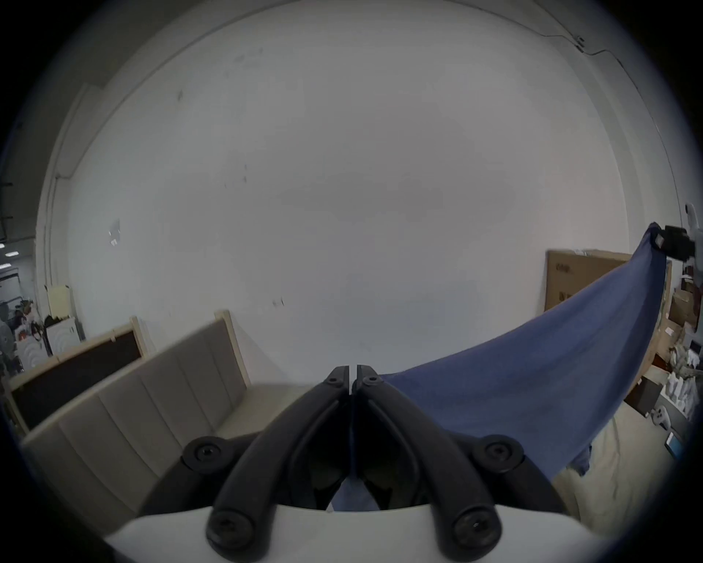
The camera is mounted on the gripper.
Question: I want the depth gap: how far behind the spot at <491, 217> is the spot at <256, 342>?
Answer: Estimated 5.6 inches.

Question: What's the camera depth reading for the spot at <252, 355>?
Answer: Somewhere near 33.7 inches.

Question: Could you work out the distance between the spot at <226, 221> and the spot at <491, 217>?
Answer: Somewhere around 43.3 inches.

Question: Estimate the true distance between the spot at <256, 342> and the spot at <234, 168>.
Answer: Estimated: 30.5 inches.

